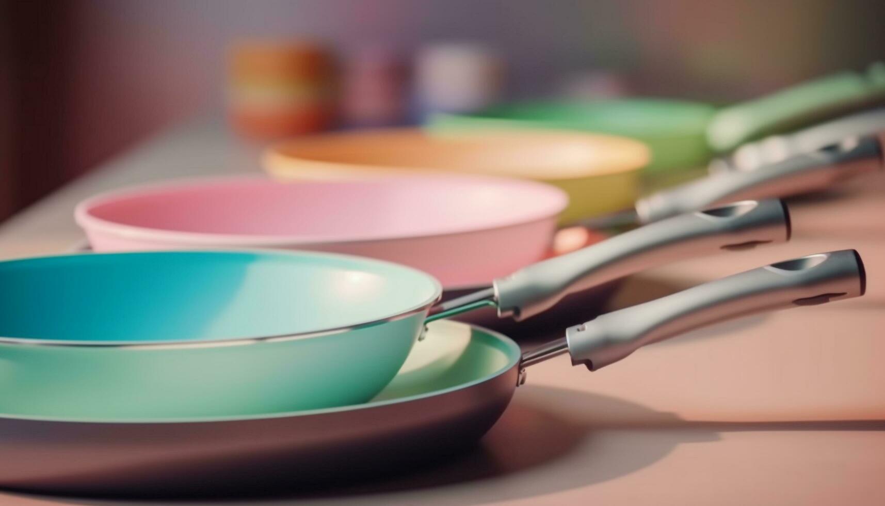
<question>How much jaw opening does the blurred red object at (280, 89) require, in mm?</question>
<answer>Somewhere near 94mm.</answer>
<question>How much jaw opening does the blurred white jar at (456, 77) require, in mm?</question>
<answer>Somewhere near 82mm.</answer>
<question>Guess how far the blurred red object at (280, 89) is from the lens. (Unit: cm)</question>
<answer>About 172.2cm from the camera.</answer>
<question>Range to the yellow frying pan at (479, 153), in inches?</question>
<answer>About 50.7in from the camera.</answer>
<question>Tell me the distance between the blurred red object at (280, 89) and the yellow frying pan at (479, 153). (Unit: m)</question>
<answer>Roughly 0.471m.</answer>
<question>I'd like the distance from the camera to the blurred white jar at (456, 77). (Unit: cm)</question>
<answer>I'd say 180.8cm.</answer>
